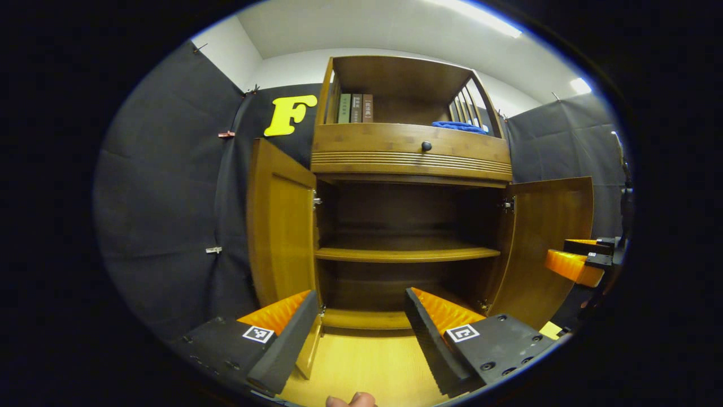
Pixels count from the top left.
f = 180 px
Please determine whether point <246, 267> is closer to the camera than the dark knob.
no

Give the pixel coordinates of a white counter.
I'd need a view that shows the white counter, and this one doesn't.

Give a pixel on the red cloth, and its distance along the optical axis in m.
I don't see any red cloth in this image.

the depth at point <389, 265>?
Roughly 0.807 meters from the viewpoint.

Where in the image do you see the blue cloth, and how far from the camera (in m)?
<458, 126>, 0.482 meters

